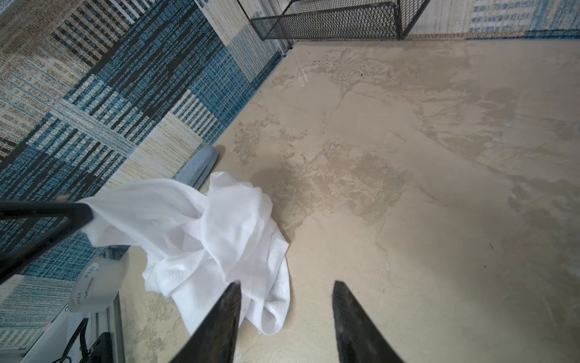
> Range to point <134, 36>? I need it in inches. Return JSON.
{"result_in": 16.3}
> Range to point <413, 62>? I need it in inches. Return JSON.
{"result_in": 13.3}
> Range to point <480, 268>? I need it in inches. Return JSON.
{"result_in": 7.4}
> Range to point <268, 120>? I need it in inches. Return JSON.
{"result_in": 18.0}
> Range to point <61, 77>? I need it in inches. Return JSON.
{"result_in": 14.7}
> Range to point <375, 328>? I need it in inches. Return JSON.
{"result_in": 2.6}
